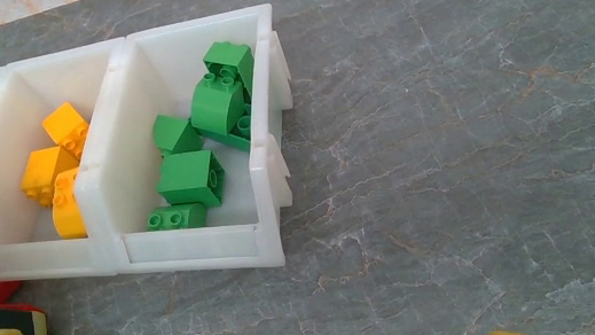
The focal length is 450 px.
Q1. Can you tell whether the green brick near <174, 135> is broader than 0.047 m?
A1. Nope.

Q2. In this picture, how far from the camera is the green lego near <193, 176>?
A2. 0.321 m.

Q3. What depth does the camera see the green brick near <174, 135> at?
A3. 0.348 m.

